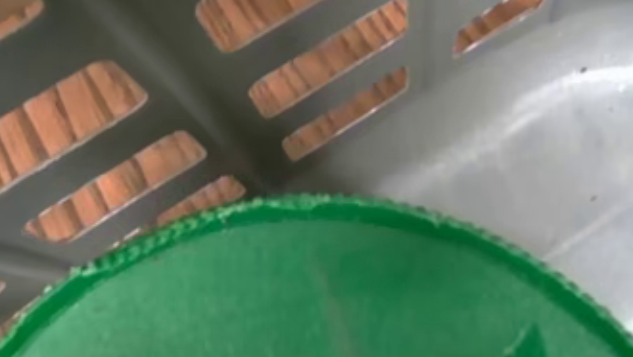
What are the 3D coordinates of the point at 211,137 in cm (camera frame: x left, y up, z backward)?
(1.6, 0.6, -9.4)

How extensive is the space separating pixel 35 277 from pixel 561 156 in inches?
4.07

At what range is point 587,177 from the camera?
13.0 cm

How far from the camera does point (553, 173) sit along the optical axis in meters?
0.131

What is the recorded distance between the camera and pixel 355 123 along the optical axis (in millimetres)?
127

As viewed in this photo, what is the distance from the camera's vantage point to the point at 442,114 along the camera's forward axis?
130 mm

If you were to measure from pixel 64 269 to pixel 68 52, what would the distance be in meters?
0.052

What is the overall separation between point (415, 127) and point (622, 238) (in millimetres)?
49

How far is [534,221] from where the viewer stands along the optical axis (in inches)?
5.12

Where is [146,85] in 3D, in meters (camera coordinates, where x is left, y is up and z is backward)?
(0.020, 0.011, -0.072)

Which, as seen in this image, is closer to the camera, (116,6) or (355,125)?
(116,6)

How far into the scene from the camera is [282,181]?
12.8 cm

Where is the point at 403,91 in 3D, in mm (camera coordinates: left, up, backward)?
(-17, 17, -123)

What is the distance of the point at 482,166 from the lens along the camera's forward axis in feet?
0.436

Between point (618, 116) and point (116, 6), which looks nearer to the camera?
point (116, 6)

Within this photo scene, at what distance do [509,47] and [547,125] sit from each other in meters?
0.020

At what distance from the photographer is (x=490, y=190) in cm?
13.2

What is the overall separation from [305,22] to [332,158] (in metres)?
0.051

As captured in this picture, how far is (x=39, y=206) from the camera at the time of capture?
0.082m

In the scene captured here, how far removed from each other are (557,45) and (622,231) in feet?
0.135

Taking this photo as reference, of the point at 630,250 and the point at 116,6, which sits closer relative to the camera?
the point at 116,6
